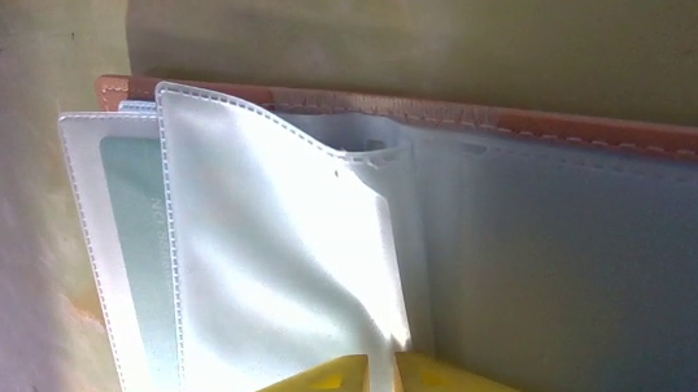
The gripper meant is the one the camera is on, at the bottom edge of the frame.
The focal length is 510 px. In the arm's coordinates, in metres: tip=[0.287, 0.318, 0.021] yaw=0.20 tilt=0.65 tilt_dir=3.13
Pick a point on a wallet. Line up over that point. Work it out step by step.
Wallet: pixel (590, 262)
Where the gripper would land: (402, 359)
Offset right in the image ≈ 0.031 m
Offset up in the image ≈ 0.029 m
Image right, in the arm's axes = (cos(yaw), sin(yaw)) = (cos(0.20), sin(0.20)) = (0.980, 0.199)
Image up, in the arm's axes = (-sin(yaw), cos(yaw)) = (-0.199, 0.980)
Move = offset right · image right + offset up · image up = 0.031 · (0.980, 0.199) + 0.029 · (-0.199, 0.980) = (0.025, 0.035) m
Goal = tip + move = (0.287, 0.318) + (0.025, 0.035) = (0.312, 0.353) m
Length of the move = √(0.025² + 0.035²) = 0.043 m
Lined up before the move (within 0.02 m)? 0.043 ≥ 0.02, so no
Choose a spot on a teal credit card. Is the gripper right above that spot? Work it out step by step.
Teal credit card: pixel (131, 160)
Where the gripper would land: (402, 359)
Offset right in the image ≈ -0.050 m
Offset up in the image ≈ 0.038 m
Image right, in the arm's axes = (cos(yaw), sin(yaw)) = (cos(0.20), sin(0.20)) = (0.980, 0.199)
Image up, in the arm's axes = (-sin(yaw), cos(yaw)) = (-0.199, 0.980)
Move = offset right · image right + offset up · image up = -0.050 · (0.980, 0.199) + 0.038 · (-0.199, 0.980) = (-0.057, 0.027) m
Goal = tip + move = (0.287, 0.318) + (-0.057, 0.027) = (0.230, 0.345) m
Length of the move = √((-0.057)² + 0.027²) = 0.063 m
Lined up (within 0.02 m)? 0.063 ≥ 0.02, so no
